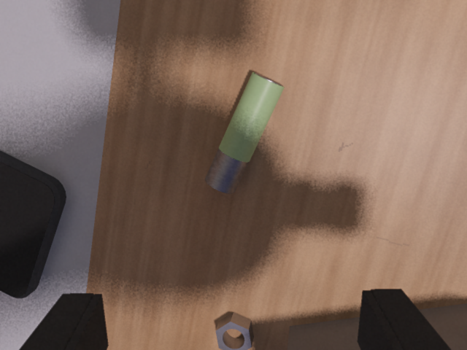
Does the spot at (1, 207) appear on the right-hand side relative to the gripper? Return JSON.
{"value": false}
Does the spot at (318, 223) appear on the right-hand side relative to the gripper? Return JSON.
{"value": true}
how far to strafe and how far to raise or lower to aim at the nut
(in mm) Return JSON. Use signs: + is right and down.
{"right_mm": 2, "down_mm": 58}
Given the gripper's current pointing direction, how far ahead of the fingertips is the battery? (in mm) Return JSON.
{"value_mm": 73}
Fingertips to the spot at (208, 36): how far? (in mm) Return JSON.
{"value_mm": 117}
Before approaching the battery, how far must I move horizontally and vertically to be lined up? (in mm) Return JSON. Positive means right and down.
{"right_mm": 5, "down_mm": -33}
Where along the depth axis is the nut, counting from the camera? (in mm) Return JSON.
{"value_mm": 196}
